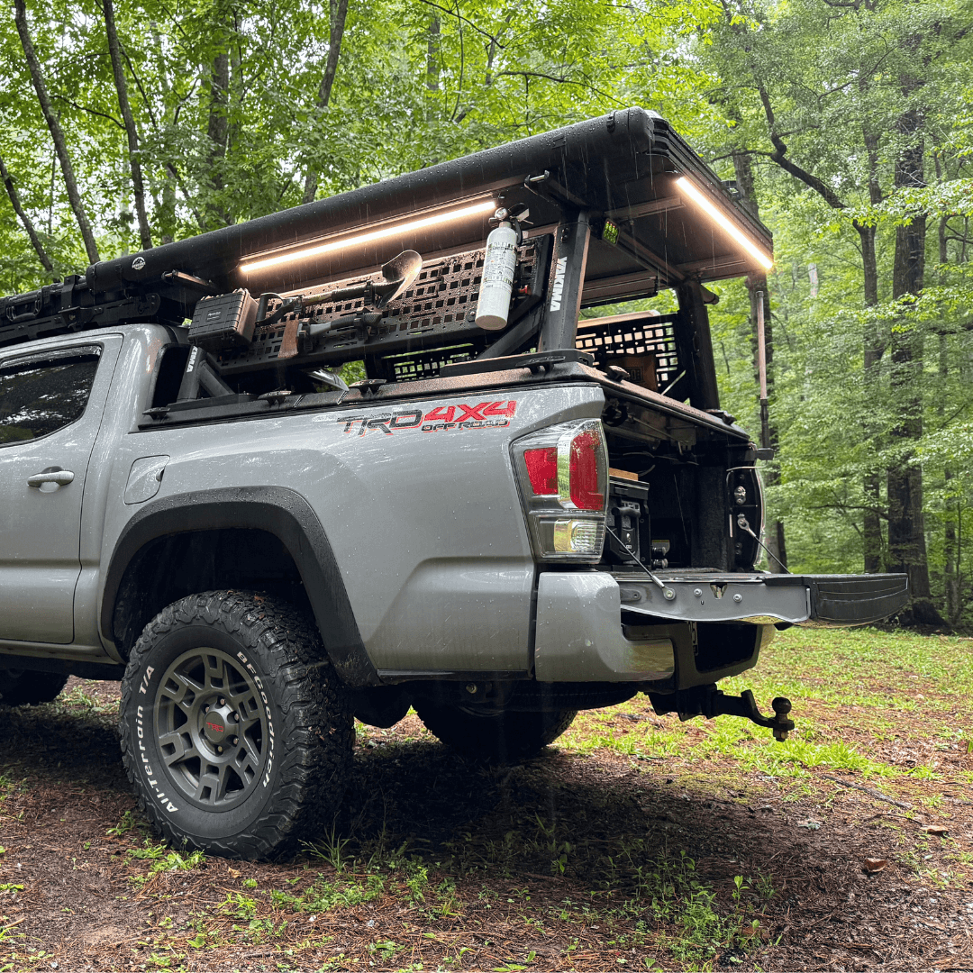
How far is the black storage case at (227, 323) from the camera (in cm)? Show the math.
Endpoints: (190, 323), (255, 323)
True span: about 30.2 cm
Span in pixels = 255 - 190 = 65 px
Focal length: about 850 px
Distance from the camera = focal length * true span / span in pixels = 850 * 30.2 / 65 = 394.9 cm
